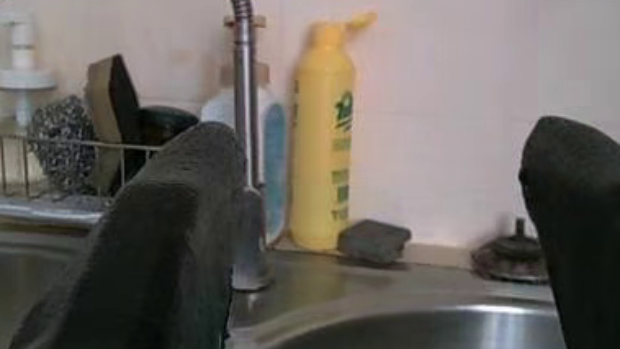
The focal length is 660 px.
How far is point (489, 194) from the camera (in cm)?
57.4
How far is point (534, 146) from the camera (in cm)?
10.0
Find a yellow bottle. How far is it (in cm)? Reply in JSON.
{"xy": [324, 131], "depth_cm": 54.3}
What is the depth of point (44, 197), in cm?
58.2
